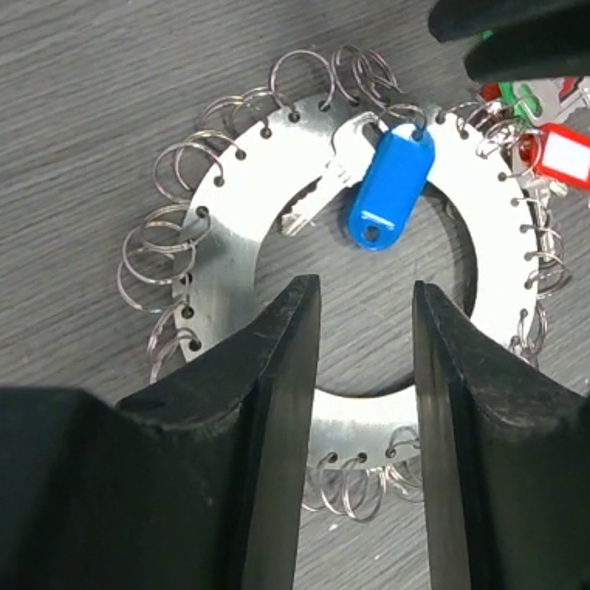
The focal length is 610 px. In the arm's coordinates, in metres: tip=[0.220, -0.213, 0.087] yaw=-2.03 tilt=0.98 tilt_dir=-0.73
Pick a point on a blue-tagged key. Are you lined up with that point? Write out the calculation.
Blue-tagged key: at (394, 183)
Going straight down, the gripper lands at: (288, 277)
Offset right in the picture ≈ 0.034 m
Offset up in the picture ≈ 0.033 m
Picture right, in the arm's axes = (cos(yaw), sin(yaw)) = (cos(-2.03), sin(-2.03)) = (-0.443, -0.896)
Picture up, in the arm's axes = (-sin(yaw), cos(yaw)) = (0.896, -0.443)
Move = offset right × picture right + offset up × picture up = 0.034 × (-0.443, -0.896) + 0.033 × (0.896, -0.443) = (0.015, -0.045) m
New position = tip + move = (0.220, -0.213) + (0.015, -0.045) = (0.235, -0.258) m
Distance to move = √(0.015² + (-0.045)²) = 0.047 m
Lined up (within 0.02 m)? 0.047 ≥ 0.02, so no
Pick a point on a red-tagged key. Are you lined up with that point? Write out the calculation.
Red-tagged key: at (569, 157)
Going straight down, the gripper lands at: (288, 277)
Offset right in the picture ≈ 0.118 m
Offset up in the picture ≈ 0.050 m
Picture right, in the arm's axes = (cos(yaw), sin(yaw)) = (cos(-2.03), sin(-2.03)) = (-0.443, -0.896)
Picture up, in the arm's axes = (-sin(yaw), cos(yaw)) = (0.896, -0.443)
Move = offset right × picture right + offset up × picture up = 0.118 × (-0.443, -0.896) + 0.050 × (0.896, -0.443) = (-0.007, -0.128) m
New position = tip + move = (0.220, -0.213) + (-0.007, -0.128) = (0.213, -0.341) m
Distance to move = √((-0.007)² + (-0.128)²) = 0.128 m
Lined up (within 0.02 m)? 0.128 ≥ 0.02, so no
